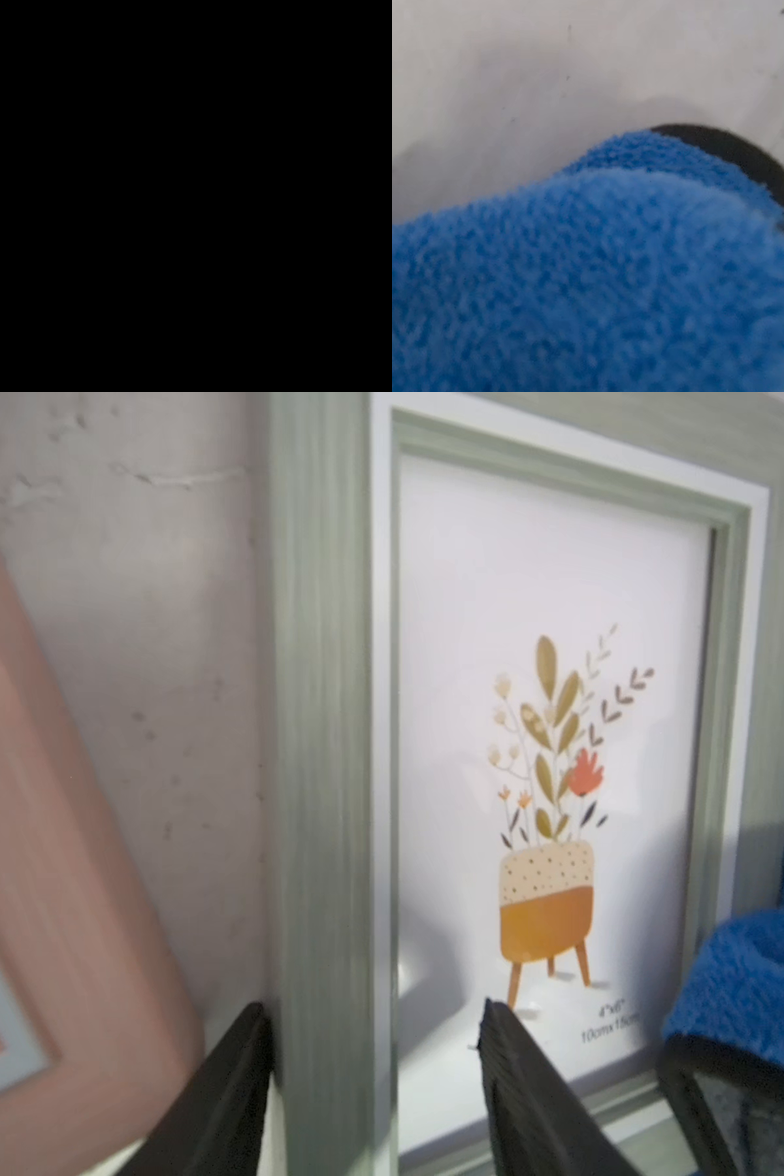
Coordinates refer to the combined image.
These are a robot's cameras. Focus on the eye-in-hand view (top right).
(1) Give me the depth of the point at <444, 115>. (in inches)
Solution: 4.2 inches
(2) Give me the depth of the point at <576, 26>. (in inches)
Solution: 4.3 inches
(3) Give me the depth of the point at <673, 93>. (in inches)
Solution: 4.4 inches
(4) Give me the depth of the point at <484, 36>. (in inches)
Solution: 4.2 inches
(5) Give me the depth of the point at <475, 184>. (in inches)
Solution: 4.3 inches
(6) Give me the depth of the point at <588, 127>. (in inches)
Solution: 4.4 inches
